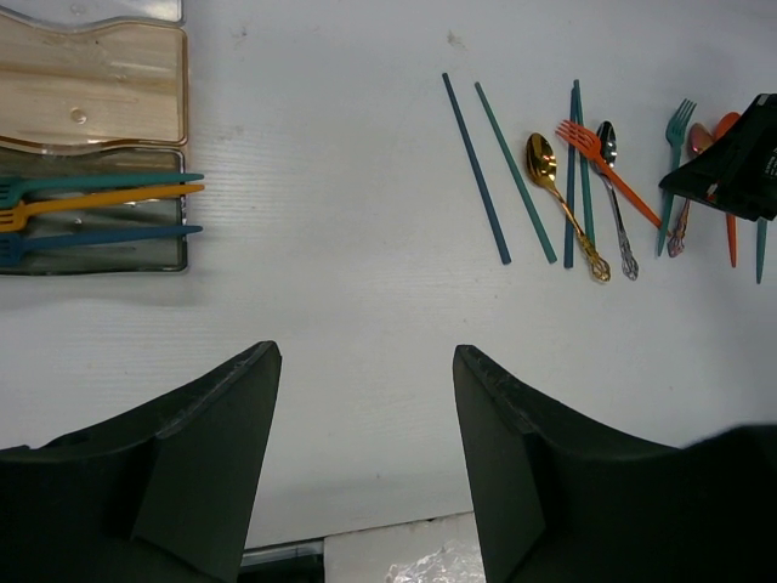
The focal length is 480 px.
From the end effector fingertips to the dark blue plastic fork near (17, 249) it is 29.9 centimetres.
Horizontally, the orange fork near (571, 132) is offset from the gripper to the right.
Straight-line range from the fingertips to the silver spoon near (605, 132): 43.2 centimetres.
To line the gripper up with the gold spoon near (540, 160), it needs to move 15.1 centimetres to the right.
